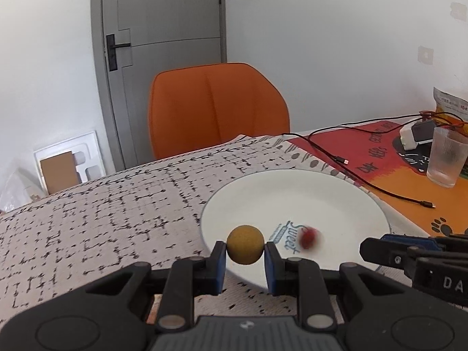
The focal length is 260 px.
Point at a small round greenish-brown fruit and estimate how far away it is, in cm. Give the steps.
Location: (246, 240)
Edges: (245, 225), (245, 264)
Span in pixels = 264 − 225 = 39 px
Physical span ≈ 2.2 cm
Depth = focal length × physical span / span in pixels = 260 × 2.2 / 39 = 14.7 cm
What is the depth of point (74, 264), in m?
0.24
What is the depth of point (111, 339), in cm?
4.7
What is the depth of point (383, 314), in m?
0.06
